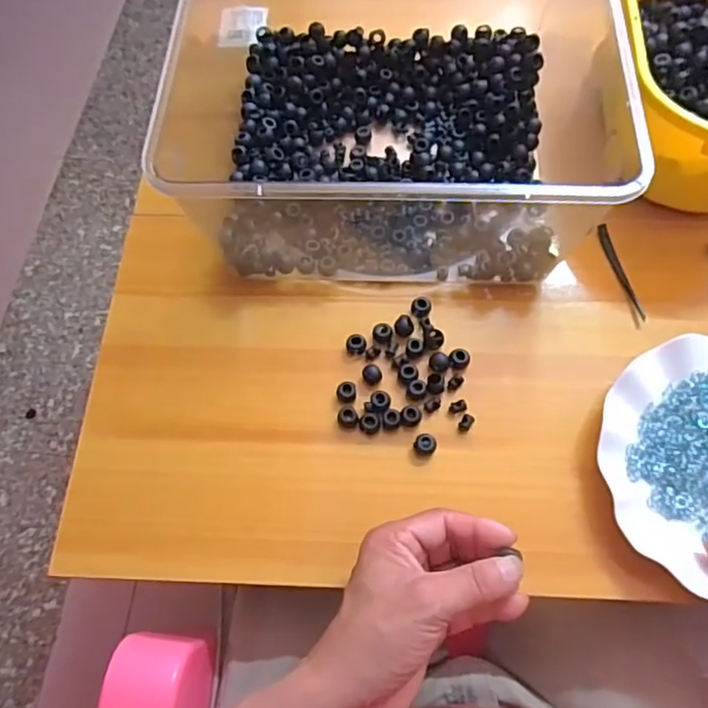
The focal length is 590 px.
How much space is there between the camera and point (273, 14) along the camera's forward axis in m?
0.65

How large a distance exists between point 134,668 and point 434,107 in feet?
1.66

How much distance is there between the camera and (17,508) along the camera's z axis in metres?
0.91

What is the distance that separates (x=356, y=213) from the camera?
50.6 centimetres

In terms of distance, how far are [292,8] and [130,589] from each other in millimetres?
781

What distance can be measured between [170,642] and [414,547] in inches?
7.06

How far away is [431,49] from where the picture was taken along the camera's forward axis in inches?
22.00

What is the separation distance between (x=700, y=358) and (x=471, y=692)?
290mm

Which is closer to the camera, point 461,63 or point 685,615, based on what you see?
point 685,615

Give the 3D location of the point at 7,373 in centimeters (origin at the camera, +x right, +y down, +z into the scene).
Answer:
(-59.2, 3.3, 101.0)

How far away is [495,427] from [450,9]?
46.1 centimetres

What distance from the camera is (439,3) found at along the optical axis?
0.65 m

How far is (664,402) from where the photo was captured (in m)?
0.42

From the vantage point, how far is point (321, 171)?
1.711 ft

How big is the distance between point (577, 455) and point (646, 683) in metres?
0.16

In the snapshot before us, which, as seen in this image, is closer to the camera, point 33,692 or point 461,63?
point 461,63

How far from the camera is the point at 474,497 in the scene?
41.5 cm

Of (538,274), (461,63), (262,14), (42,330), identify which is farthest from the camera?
(42,330)

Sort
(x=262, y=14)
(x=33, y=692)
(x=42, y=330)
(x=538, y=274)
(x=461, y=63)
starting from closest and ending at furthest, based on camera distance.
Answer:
(x=538, y=274) → (x=461, y=63) → (x=262, y=14) → (x=33, y=692) → (x=42, y=330)

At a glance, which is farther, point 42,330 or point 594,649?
point 42,330

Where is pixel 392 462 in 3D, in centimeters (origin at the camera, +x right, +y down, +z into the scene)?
(2.7, 7.8, 42.5)

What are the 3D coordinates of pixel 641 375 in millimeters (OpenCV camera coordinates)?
(205, 15, 426)

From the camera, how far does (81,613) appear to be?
82.5 centimetres
